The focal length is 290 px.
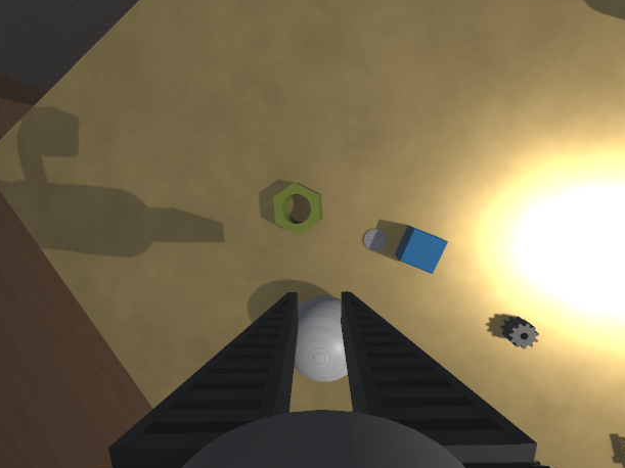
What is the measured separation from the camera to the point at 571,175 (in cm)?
22.2

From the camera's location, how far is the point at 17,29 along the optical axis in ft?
1.242

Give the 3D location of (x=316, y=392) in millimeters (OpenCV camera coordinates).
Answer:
(4, 157, 280)

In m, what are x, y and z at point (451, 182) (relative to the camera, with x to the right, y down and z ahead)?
(0.116, -0.043, 0.237)

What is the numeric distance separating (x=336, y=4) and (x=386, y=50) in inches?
2.21

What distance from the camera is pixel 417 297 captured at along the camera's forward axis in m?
0.253

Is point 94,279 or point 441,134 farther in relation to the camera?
point 94,279

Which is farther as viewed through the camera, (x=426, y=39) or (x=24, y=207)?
(x=24, y=207)

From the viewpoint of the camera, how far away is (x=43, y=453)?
1403 millimetres

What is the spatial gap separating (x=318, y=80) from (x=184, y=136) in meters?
0.134

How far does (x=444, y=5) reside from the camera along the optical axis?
223mm

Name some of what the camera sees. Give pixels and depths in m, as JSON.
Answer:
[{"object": "gear", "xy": [520, 332], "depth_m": 0.229}, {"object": "ball", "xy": [320, 339], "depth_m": 0.204}, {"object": "cube", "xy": [420, 249], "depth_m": 0.221}, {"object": "coin", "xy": [374, 239], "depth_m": 0.251}, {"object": "nut", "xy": [284, 214], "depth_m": 0.249}]

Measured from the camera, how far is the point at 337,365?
20.5 centimetres

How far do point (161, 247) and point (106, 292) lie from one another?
84 millimetres

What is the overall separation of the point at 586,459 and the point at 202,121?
0.459 meters

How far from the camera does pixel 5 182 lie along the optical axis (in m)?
0.307

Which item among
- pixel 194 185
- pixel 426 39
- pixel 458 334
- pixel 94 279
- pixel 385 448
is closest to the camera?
pixel 385 448

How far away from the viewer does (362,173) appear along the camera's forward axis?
0.813 feet
